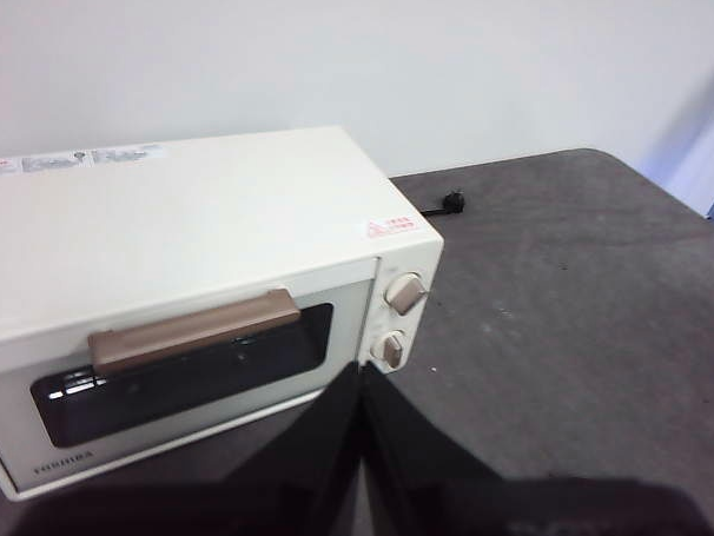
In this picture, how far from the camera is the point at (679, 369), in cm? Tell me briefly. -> Its depth is about 66.0 cm.
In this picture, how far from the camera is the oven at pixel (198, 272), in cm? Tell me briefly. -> Its depth is about 37.5 cm.
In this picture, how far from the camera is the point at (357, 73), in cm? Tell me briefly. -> Its depth is about 75.3 cm.
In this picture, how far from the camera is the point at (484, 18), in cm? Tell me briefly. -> Its depth is about 78.5 cm.
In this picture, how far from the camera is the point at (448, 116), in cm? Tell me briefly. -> Its depth is about 88.3 cm.
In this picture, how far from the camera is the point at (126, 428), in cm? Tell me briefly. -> Its depth is about 42.6 cm.
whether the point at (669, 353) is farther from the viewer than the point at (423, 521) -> Yes.
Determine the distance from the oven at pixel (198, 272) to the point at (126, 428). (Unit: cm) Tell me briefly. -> Estimated: 15.2 cm.
